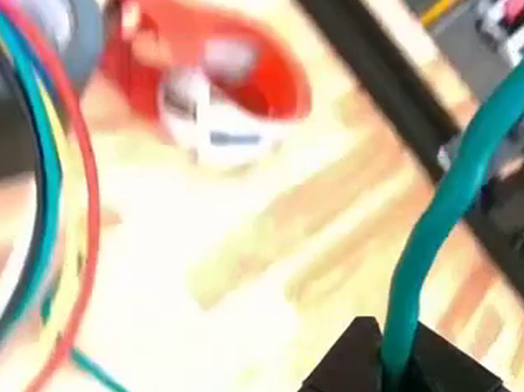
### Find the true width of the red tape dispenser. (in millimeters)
~85 mm

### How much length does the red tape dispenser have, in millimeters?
~126 mm

